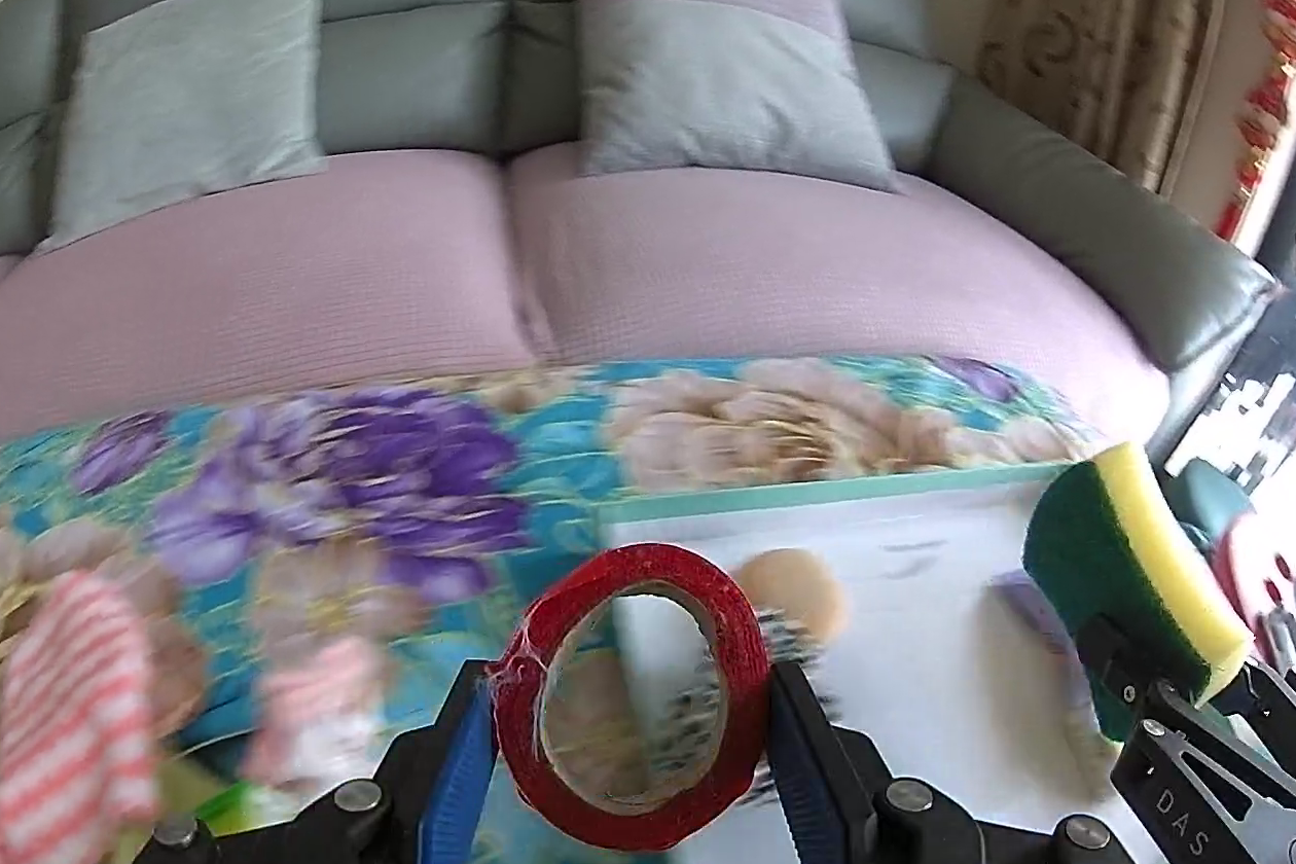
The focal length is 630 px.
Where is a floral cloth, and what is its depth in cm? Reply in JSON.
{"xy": [402, 519], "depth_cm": 28.6}
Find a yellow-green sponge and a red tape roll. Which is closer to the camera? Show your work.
Yellow-green sponge: pixel (1105, 547), depth ≈ 15.8 cm
Red tape roll: pixel (625, 571), depth ≈ 11.6 cm
Comparison: 11.6 < 15.8
Answer: red tape roll
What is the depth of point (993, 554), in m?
0.301
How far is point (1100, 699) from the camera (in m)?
0.160
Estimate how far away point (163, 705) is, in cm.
20.7
